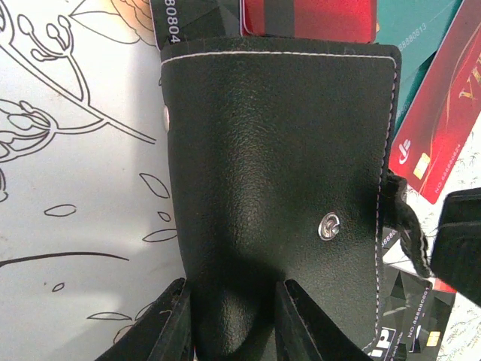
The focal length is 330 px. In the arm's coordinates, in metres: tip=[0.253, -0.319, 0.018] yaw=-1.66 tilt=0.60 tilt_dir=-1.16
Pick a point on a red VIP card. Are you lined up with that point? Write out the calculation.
Red VIP card: pixel (340, 20)
Where the gripper would land, going straight down: (236, 297)
Offset right in the image: about 0.044 m
Offset up in the image: about 0.083 m
Image right, in the arm's axes = (cos(yaw), sin(yaw)) = (cos(-1.66), sin(-1.66)) = (-0.089, -0.996)
Image up, in the arm's axes = (-sin(yaw), cos(yaw)) = (0.996, -0.089)
Move = offset right * image right + offset up * image up = 0.044 * (-0.089, -0.996) + 0.083 * (0.996, -0.089) = (0.079, -0.051) m
New position = tip + move = (0.253, -0.319) + (0.079, -0.051) = (0.332, -0.370) m
Distance to move = sqrt(0.079^2 + (-0.051)^2) = 0.094 m
Lined up (within 0.02 m)? 0.094 >= 0.02, so no
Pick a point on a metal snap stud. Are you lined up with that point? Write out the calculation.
Metal snap stud: pixel (331, 225)
Where the gripper would land, going straight down: (236, 297)
Offset right in the image: about 0.027 m
Offset up in the image: about 0.020 m
Image right, in the arm's axes = (cos(yaw), sin(yaw)) = (cos(-1.66), sin(-1.66)) = (-0.089, -0.996)
Image up, in the arm's axes = (-sin(yaw), cos(yaw)) = (0.996, -0.089)
Move = offset right * image right + offset up * image up = 0.027 * (-0.089, -0.996) + 0.020 * (0.996, -0.089) = (0.018, -0.029) m
New position = tip + move = (0.253, -0.319) + (0.018, -0.029) = (0.271, -0.348) m
Distance to move = sqrt(0.018^2 + (-0.029)^2) = 0.034 m
Lined up (within 0.02 m)? 0.034 >= 0.02, so no
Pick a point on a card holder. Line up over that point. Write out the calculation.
Card holder: pixel (280, 103)
Where the gripper would land, going straight down: (236, 297)
Offset right in the image: about 0.005 m
Offset up in the image: about 0.055 m
Image right, in the arm's axes = (cos(yaw), sin(yaw)) = (cos(-1.66), sin(-1.66)) = (-0.089, -0.996)
Image up, in the arm's axes = (-sin(yaw), cos(yaw)) = (0.996, -0.089)
Move = offset right * image right + offset up * image up = 0.005 * (-0.089, -0.996) + 0.055 * (0.996, -0.089) = (0.054, -0.010) m
New position = tip + move = (0.253, -0.319) + (0.054, -0.010) = (0.307, -0.329) m
Distance to move = sqrt(0.054^2 + (-0.010)^2) = 0.055 m
Already lined up (within 0.02 m)? 0.055 >= 0.02, so no
